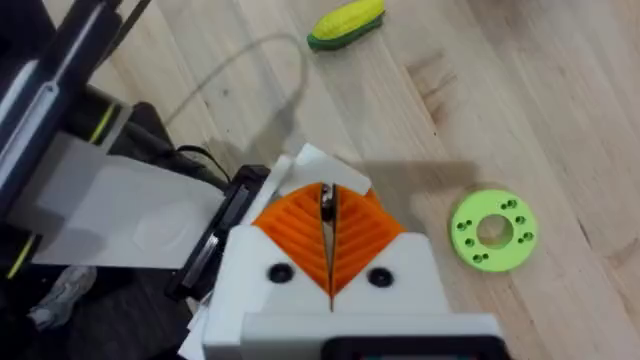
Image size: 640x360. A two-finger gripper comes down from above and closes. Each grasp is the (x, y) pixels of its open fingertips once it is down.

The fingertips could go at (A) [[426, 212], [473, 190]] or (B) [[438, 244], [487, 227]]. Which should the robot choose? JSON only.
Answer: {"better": "B", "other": "finger_hits_object"}

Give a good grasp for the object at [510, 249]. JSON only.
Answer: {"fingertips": [[465, 272], [487, 230]]}

